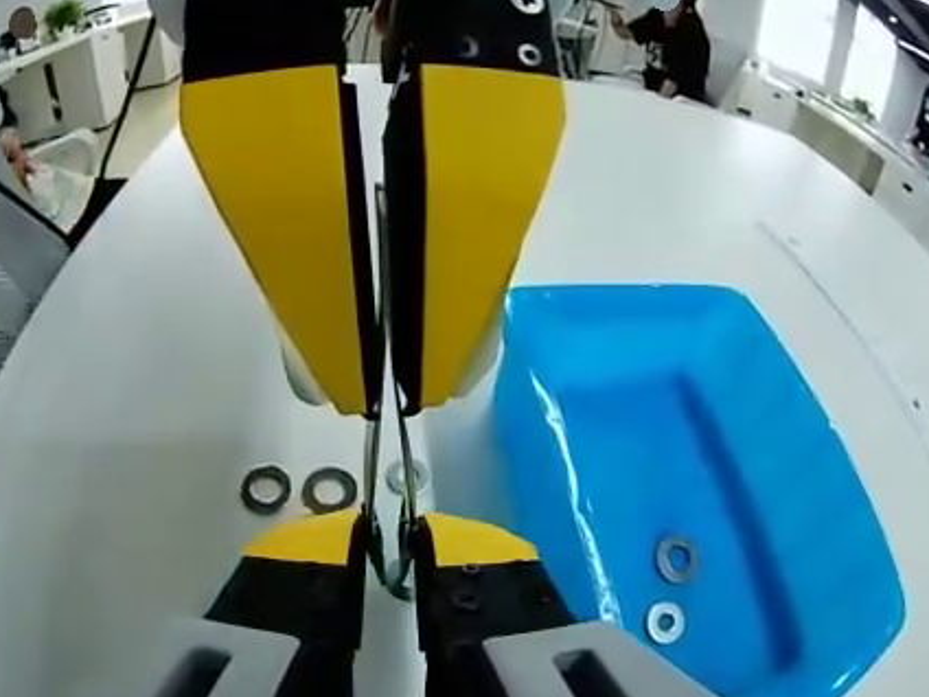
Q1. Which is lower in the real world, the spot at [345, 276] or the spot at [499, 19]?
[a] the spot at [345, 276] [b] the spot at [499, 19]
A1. [a] the spot at [345, 276]

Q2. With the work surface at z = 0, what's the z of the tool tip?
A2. 2.3cm.

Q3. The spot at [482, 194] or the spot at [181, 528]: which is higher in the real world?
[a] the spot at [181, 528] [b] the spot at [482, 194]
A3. [b] the spot at [482, 194]

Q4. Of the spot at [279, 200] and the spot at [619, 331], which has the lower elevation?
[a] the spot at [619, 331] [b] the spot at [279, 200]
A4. [a] the spot at [619, 331]

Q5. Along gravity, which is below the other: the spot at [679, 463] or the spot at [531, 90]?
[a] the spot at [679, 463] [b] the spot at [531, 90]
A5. [a] the spot at [679, 463]

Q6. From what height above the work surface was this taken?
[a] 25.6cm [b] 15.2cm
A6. [b] 15.2cm

